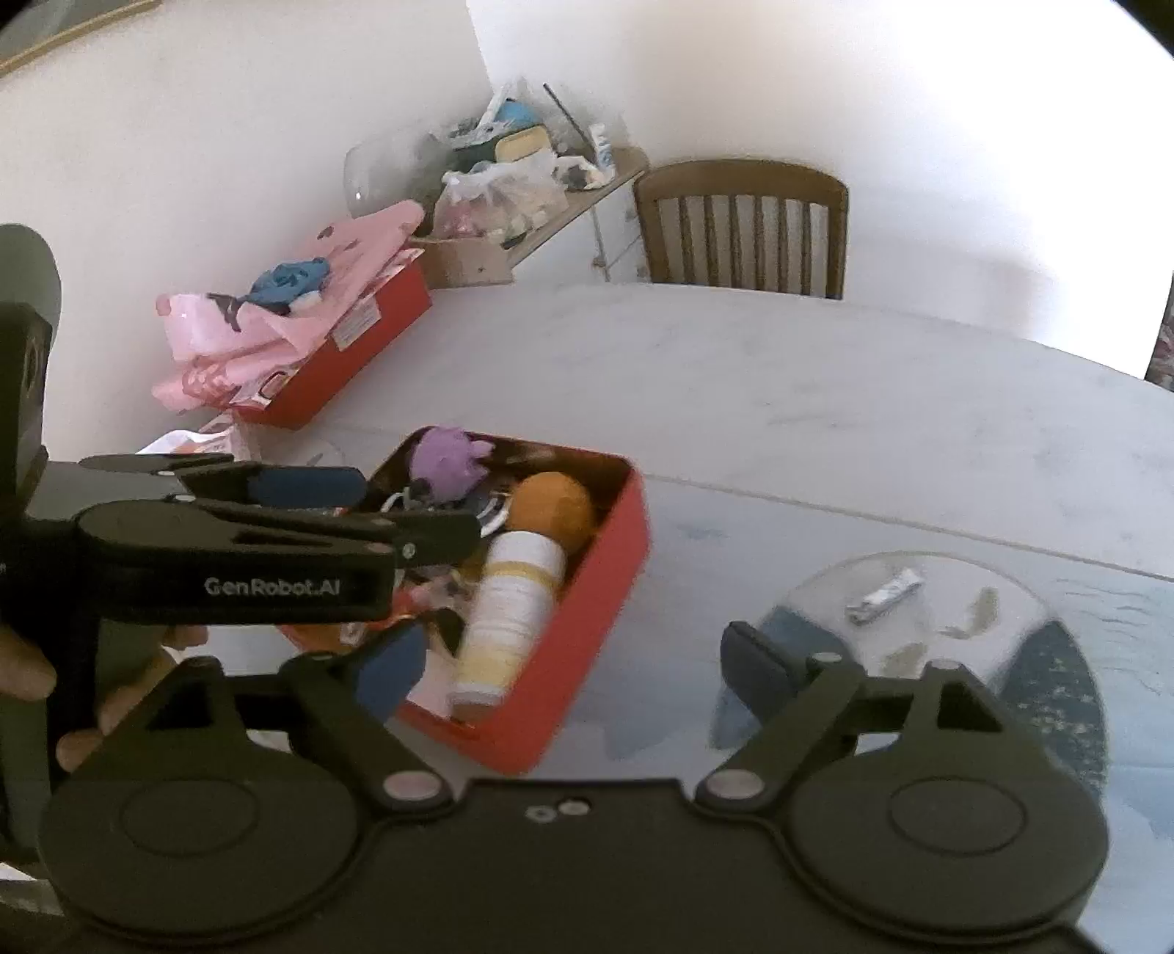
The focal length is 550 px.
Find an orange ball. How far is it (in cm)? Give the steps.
Pixel: (552, 507)
Opposite edges: (543, 535), (570, 476)
Size in the image = √((570 − 543)² + (535 − 476)²) = 65 px
True size ≈ 4.0 cm
Depth = focal length × true size / size in the image = 550 × 4.0 / 65 = 33.8 cm
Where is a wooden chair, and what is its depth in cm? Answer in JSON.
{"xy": [742, 228], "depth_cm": 103.0}
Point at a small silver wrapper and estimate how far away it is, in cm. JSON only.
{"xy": [885, 595], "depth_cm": 27.9}
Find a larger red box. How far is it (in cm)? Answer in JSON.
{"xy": [345, 353], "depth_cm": 60.6}
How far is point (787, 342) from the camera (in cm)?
47.7
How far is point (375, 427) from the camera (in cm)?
53.0
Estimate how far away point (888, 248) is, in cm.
94.1
